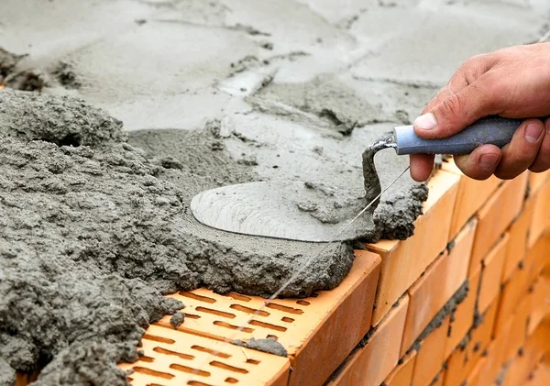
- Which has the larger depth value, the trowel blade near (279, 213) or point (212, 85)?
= point (212, 85)
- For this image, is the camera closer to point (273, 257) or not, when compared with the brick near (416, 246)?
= Yes.
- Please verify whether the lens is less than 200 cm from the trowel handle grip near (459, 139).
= Yes.
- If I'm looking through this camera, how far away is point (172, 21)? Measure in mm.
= 1401
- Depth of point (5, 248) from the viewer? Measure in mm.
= 847
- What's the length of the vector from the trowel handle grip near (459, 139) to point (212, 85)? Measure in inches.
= 14.8
